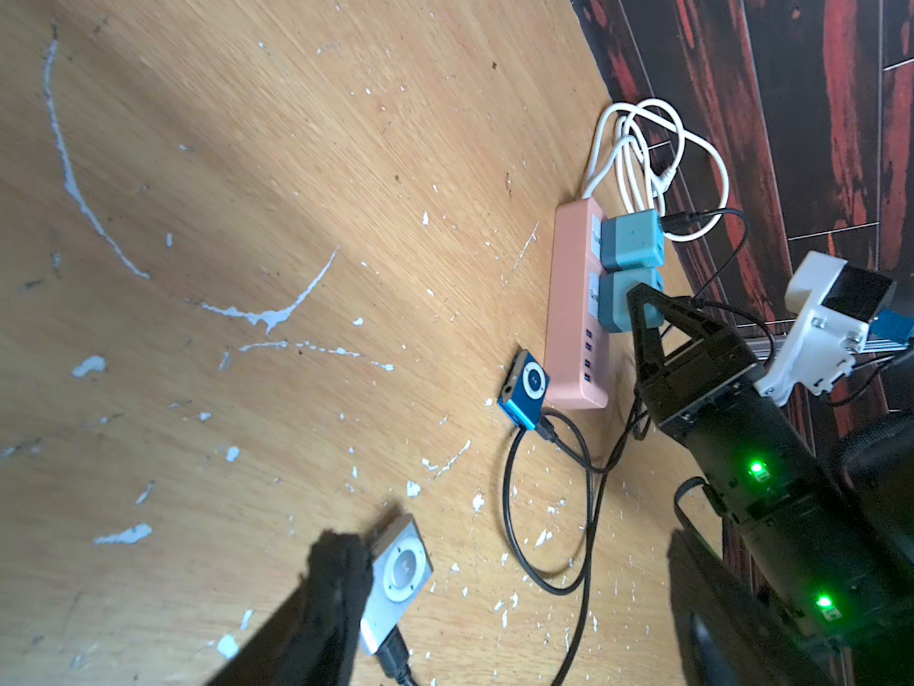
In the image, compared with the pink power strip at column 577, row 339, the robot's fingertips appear lower.
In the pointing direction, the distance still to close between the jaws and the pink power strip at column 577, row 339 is 20.3 centimeters.
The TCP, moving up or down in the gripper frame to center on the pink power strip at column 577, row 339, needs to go 6.7 centimeters down.
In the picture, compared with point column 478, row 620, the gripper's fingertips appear higher.
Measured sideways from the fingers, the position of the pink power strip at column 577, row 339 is 4.9 centimeters to the right.
